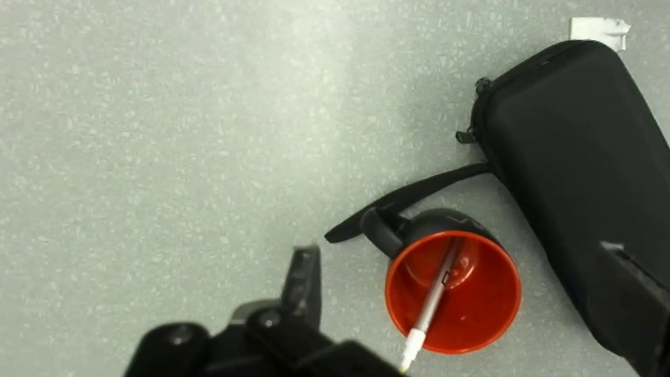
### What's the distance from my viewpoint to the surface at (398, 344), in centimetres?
The camera is 44.2 centimetres from the surface at (398, 344).

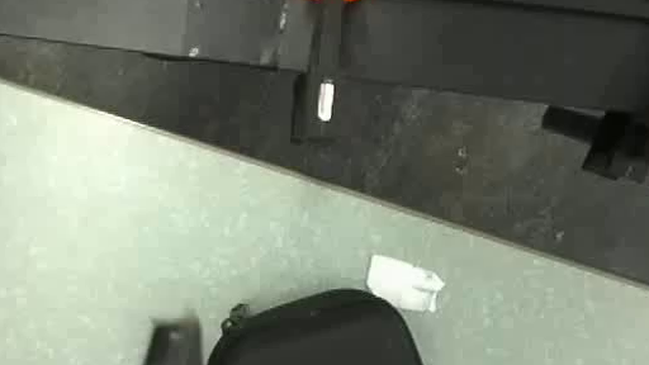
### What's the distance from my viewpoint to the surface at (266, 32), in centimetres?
The camera is 48.9 centimetres from the surface at (266, 32).

